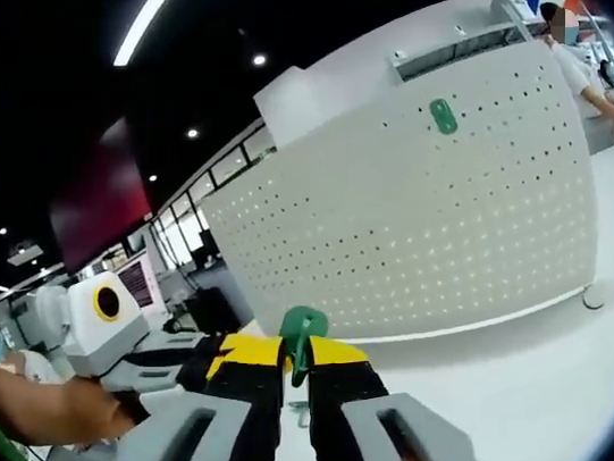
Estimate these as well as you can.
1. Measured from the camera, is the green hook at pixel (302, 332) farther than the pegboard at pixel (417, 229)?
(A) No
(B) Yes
(A) No
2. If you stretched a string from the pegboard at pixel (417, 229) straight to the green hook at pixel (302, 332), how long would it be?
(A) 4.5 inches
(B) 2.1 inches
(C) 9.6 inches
(C) 9.6 inches
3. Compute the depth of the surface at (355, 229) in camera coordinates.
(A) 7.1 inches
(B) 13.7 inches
(B) 13.7 inches
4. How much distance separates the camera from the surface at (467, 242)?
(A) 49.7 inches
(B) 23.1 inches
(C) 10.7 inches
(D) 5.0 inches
(C) 10.7 inches
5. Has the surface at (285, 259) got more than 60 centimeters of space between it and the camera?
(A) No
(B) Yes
(A) No
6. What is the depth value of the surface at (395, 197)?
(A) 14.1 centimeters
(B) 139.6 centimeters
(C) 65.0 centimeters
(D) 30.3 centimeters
(D) 30.3 centimeters
